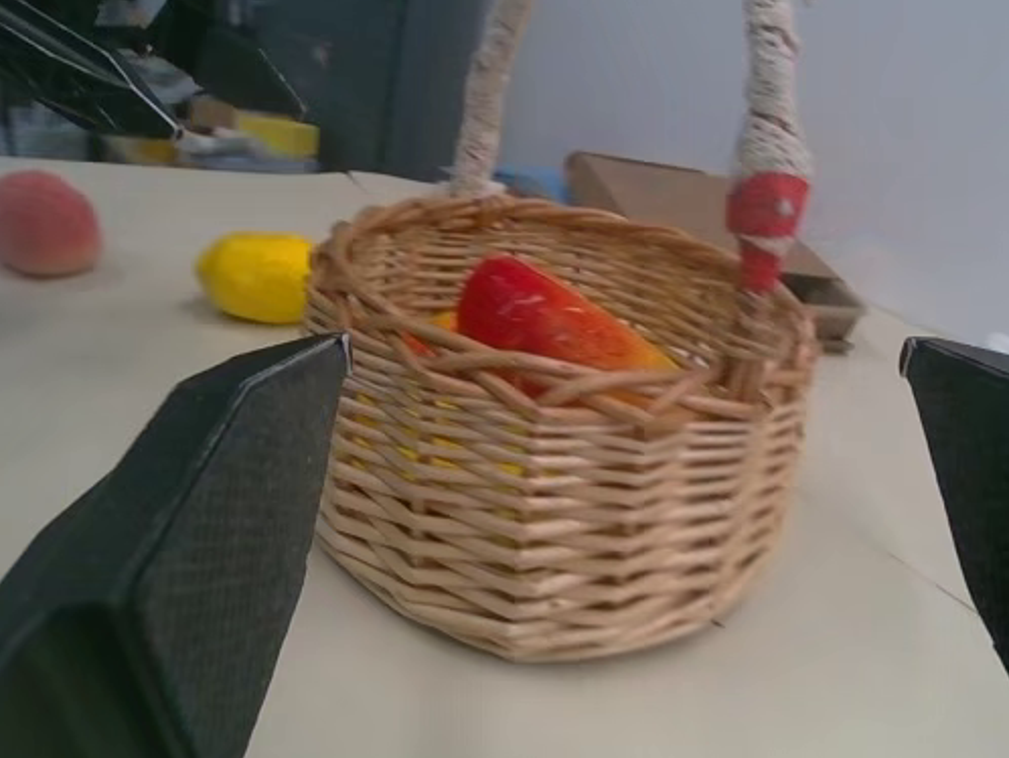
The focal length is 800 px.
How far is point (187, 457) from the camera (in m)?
0.063
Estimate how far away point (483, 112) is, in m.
0.374
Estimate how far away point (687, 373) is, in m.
0.240
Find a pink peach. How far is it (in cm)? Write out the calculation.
Location: (41, 223)
Edges: (42, 169), (42, 278)
Apparent size = 278 − 169 = 109 px
Actual size ≈ 6.3 cm
Depth = focal length × actual size / apparent size = 800 × 6.3 / 109 = 46.2 cm
